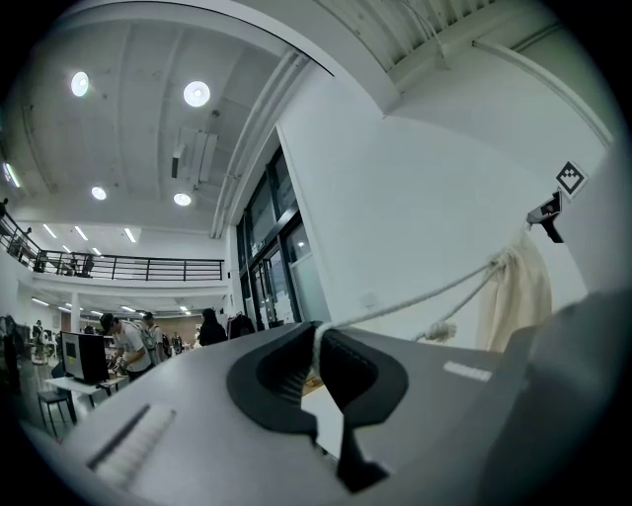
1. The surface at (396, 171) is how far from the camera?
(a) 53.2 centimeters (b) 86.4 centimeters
(b)
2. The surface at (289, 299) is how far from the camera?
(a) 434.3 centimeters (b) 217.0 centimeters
(b)
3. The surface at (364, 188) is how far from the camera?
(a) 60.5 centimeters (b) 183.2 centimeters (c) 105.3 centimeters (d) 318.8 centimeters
(c)
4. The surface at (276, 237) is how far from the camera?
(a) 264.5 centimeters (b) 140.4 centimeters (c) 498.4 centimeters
(a)
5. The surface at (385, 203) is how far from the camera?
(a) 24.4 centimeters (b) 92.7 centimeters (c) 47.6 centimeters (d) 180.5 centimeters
(b)
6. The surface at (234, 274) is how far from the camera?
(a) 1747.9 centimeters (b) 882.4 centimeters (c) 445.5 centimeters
(c)
